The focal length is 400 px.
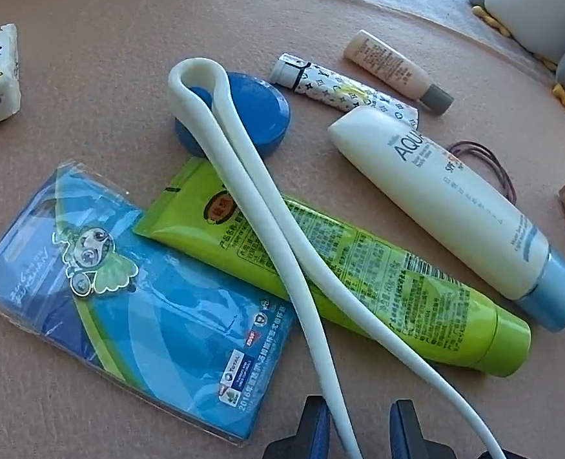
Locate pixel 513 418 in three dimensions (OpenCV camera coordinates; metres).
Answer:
(0.101, 0.082, 0.139)

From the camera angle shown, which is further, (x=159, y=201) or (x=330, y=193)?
(x=330, y=193)

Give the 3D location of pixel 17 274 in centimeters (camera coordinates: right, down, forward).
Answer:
(-9.3, 1.0, 11.5)

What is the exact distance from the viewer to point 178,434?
10.9cm

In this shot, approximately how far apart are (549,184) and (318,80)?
182mm

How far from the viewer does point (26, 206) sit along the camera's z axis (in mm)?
129

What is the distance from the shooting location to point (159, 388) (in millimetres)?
110

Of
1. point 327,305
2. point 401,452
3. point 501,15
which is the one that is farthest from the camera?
point 501,15

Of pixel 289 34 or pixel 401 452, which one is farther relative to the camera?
pixel 289 34

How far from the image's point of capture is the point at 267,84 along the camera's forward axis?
0.179 m

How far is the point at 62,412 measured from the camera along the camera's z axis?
0.337 feet

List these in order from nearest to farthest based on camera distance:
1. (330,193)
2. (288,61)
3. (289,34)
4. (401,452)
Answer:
(401,452) → (330,193) → (288,61) → (289,34)

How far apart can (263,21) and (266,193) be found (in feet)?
0.537

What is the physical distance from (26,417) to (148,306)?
5.7 centimetres

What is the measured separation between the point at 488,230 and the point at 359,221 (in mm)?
57

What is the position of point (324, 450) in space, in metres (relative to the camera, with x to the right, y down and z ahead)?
(0.010, 0.058, 0.093)

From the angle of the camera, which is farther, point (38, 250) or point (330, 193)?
point (330, 193)

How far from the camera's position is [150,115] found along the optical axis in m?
0.169

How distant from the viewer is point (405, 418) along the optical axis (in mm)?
98

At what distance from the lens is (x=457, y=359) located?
13.0 centimetres

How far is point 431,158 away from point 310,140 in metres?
0.056

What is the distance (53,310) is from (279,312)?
3.05 inches

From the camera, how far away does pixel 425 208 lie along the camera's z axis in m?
0.161
